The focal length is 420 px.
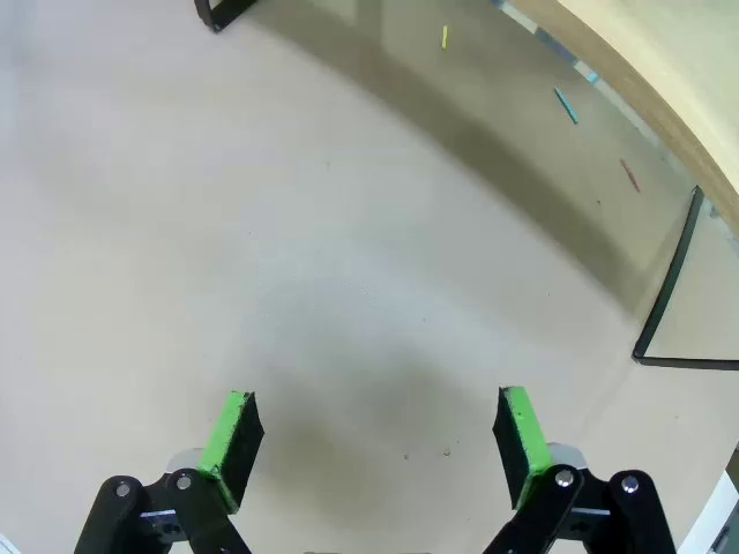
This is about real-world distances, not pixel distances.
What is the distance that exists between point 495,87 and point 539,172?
7.2cm

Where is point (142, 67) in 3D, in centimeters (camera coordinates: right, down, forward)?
(-16.6, -15.8, 24.4)

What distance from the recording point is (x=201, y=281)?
238mm

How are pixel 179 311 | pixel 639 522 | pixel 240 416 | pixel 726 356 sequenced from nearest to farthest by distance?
pixel 639 522 → pixel 240 416 → pixel 179 311 → pixel 726 356

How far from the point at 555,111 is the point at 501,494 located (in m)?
0.283

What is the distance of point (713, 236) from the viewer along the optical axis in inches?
11.54

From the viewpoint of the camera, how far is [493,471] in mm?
250

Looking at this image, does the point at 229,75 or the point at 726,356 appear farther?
the point at 726,356

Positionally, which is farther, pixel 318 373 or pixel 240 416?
pixel 318 373

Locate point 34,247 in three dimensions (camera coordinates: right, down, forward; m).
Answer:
(-0.235, -0.026, 0.224)

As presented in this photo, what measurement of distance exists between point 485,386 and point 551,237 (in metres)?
0.111

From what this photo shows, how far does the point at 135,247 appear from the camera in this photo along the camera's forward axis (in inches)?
9.23

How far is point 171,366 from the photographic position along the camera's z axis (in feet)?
0.758

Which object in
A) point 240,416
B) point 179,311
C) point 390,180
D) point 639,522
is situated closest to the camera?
point 639,522

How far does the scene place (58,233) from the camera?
0.227m

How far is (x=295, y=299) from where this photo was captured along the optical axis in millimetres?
244

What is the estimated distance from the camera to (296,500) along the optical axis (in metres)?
0.233

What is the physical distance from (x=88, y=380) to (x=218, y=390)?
9.2 centimetres

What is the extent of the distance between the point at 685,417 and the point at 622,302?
131 millimetres

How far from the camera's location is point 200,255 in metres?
0.239

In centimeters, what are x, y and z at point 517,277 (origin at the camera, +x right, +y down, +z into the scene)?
(9.7, -0.4, 26.3)

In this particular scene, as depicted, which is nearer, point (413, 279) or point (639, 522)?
point (639, 522)
